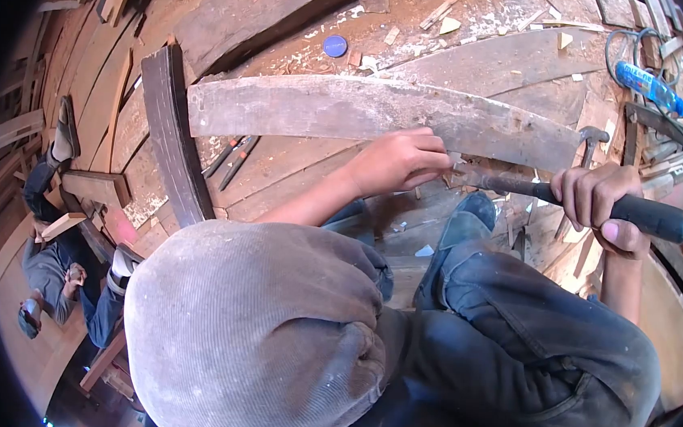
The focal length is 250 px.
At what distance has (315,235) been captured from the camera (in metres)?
0.168

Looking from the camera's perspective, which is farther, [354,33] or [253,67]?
[253,67]

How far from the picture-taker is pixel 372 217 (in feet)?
1.700

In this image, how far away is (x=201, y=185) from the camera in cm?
50.9

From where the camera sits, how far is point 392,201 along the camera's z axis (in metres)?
0.497

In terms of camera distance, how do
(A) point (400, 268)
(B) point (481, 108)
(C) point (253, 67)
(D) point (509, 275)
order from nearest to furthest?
(D) point (509, 275) < (B) point (481, 108) < (C) point (253, 67) < (A) point (400, 268)

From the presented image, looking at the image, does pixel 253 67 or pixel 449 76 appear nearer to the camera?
pixel 449 76

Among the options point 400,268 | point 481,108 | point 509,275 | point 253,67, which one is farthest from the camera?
point 400,268

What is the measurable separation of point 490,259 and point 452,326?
0.389 ft

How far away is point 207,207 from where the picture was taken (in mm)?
540

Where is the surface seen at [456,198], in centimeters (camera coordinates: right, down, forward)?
(23.6, -3.1, 47.2)

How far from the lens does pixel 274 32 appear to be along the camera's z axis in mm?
298

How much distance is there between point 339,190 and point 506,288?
0.258 meters

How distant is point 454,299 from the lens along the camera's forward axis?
371mm

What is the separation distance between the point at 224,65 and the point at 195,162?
0.230m

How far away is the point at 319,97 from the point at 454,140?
22.0 centimetres

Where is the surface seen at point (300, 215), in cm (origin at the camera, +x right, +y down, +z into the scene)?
(-4.8, 0.2, 28.2)

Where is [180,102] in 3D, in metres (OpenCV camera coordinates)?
(-0.353, -0.236, 0.411)

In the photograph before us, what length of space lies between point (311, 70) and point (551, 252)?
76.7 centimetres

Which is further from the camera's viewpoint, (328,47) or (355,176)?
(328,47)

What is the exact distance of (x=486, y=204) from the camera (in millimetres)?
435

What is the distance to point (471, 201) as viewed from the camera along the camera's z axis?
44.3 centimetres

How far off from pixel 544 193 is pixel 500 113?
0.204 metres
